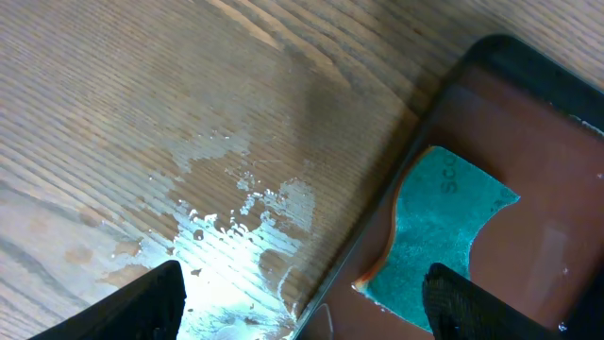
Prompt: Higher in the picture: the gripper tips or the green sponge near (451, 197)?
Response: The green sponge near (451, 197).

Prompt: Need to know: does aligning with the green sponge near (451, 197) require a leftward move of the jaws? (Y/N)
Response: N.

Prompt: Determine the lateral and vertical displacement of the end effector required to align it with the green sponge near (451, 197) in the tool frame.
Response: Right 0.100 m, then down 0.035 m.

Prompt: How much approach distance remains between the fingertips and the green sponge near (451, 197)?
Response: 0.106 m.

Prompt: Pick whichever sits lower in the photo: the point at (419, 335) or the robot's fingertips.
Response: The point at (419, 335).

